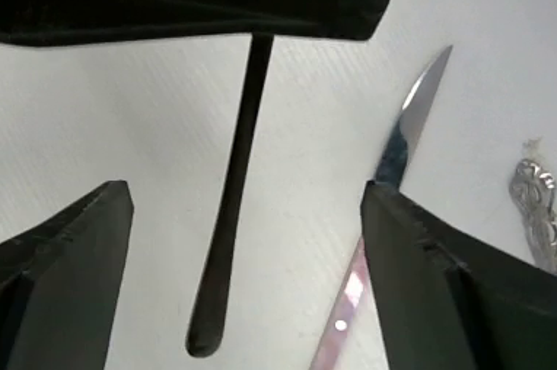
> Does the pink-handled knife at (404,134) come after or before the image centre in a right-to-left scan?
Before.
> Turn the image a quarter turn counterclockwise. Which of the pink handle at (356,280) or the pink-handled knife at (404,134) would then be further right?
The pink handle.
